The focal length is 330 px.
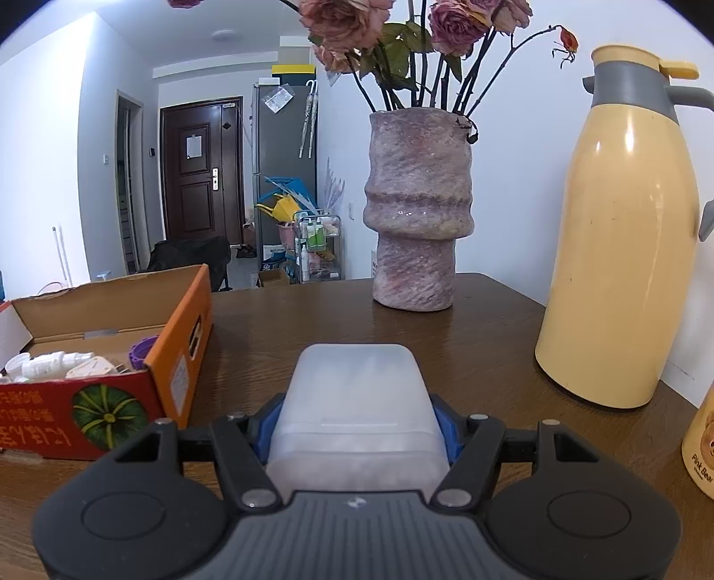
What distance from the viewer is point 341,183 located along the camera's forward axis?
1.854 m

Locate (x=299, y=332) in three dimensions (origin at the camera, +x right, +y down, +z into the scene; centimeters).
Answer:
(-6.3, 1.1, 35.4)

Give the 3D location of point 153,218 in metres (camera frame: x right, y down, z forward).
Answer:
(-2.636, -1.328, 3.532)

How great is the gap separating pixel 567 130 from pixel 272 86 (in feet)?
9.006

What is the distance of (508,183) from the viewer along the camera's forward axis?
1.857ft

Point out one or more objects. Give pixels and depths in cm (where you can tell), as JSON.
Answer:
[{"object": "box", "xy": [179, 339], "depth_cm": 20.9}, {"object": "frosted white rectangular plastic container", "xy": [355, 402]}]

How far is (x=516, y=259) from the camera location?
1.921ft

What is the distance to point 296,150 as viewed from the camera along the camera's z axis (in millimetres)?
2570

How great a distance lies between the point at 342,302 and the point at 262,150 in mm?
2657

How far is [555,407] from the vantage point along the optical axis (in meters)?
0.232

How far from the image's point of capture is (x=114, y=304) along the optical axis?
12.85 inches

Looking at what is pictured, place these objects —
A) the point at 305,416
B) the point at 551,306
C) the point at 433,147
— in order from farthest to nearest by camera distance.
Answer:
1. the point at 433,147
2. the point at 551,306
3. the point at 305,416

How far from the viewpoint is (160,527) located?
4.2 centimetres

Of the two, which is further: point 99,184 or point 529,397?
point 99,184

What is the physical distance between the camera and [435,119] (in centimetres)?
30.0

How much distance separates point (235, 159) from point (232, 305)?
14.285ft

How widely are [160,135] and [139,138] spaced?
0.713 meters

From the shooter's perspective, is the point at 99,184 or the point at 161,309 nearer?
the point at 161,309
